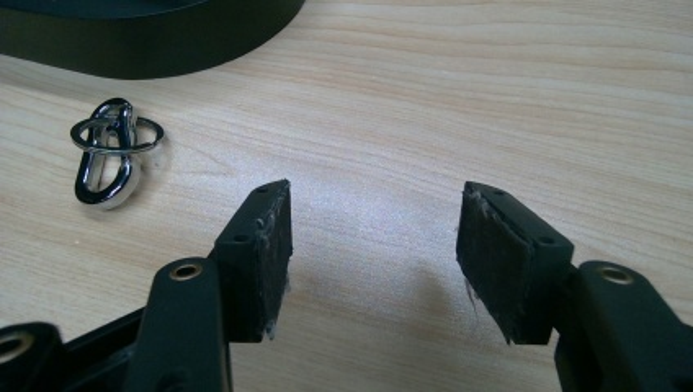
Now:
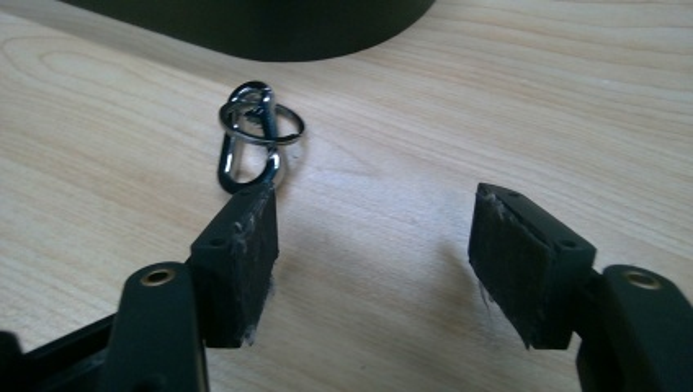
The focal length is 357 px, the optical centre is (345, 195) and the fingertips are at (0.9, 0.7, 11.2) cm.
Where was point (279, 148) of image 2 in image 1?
[132, 156]
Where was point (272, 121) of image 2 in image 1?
[129, 133]
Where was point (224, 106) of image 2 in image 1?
[81, 123]
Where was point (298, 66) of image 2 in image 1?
[164, 81]
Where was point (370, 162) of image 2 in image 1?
[226, 162]
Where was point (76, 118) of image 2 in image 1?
out of view
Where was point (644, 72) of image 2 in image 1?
[478, 62]
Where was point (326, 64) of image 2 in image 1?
[190, 77]
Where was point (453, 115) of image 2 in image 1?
[307, 113]
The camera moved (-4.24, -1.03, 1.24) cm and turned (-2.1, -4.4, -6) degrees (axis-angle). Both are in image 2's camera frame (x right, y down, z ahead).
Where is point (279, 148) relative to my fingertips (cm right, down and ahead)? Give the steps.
Same point in image 1: (132, 156)
Lens distortion: small
With the camera's turn undone = (132, 156) rotated by (2.1, 4.4, 6) degrees = (172, 125)
Shift in x = 172 - 279 = -107 px
Pixels from centre = 172 - 345 = -173 px
Depth = (focal length * move right - pixels from centre * move ahead) / shift = (357 * (-4.24) - (-173) * 1.24) / (-107) = (-1513.68 - (-214.52)) / (-107) = -1299.16 / (-107) = 12.1 cm
Right of the camera = (x - centre x) * depth / focal length = (279 - 345) * 12.1 / 357 = -2.2 cm
Down from the camera = (y - centre y) * depth / focal length = (148 - 195) * 12.1 / 357 = -1.6 cm
Offset = (right, down, depth) - fingertips = (-2.2, -1.6, 12.1) - (0.9, 0.7, 11.2) = (-3.1, -2.3, 0.9) cm
Between the fingers? no
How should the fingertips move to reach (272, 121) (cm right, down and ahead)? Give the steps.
Same point in image 1: (129, 133)
Lens distortion: small
With the camera's turn undone = (129, 133) rotated by (2.1, 4.4, 6) degrees = (171, 102)
Shift in x = 171 - 272 = -101 px
Pixels from centre = 171 - 345 = -174 px
Depth = (focal length * move right - pixels from centre * move ahead) / shift = (357 * (-4.24) - (-174) * 1.24) / (-101) = (-1513.68 - (-215.76)) / (-101) = -1297.92 / (-101) = 12.9 cm
Right of the camera = (x - centre x) * depth / focal length = (272 - 345) * 12.9 / 357 = -2.6 cm
Down from the camera = (y - centre y) * depth / focal length = (121 - 195) * 12.9 / 357 = -2.7 cm
Offset = (right, down, depth) - fingertips = (-2.6, -2.7, 12.9) - (0.9, 0.7, 11.2) = (-3.5, -3.4, 1.7) cm
Between the fingers? no
